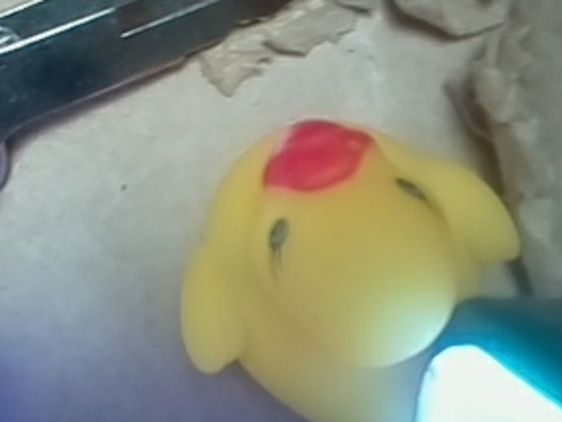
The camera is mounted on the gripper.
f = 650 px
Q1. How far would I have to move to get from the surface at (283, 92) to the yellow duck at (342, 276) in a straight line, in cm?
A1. 2.6 cm

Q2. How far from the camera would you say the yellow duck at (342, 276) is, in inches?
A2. 2.7 in

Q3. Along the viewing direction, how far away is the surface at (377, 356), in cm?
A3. 7.1 cm

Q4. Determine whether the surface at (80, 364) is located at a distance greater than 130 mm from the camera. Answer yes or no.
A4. no

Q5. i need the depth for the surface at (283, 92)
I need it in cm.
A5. 8.2 cm

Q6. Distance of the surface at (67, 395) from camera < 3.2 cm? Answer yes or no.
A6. no

